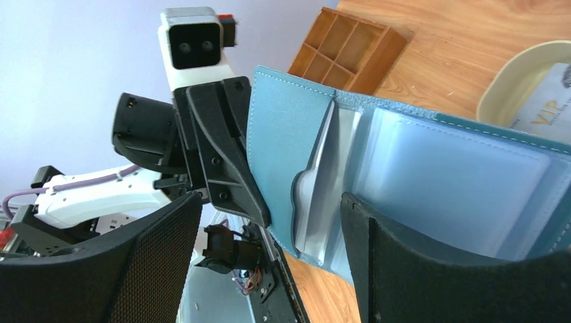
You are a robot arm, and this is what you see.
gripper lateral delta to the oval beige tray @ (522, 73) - right by 25.3cm
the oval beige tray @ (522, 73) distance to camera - 29.7cm
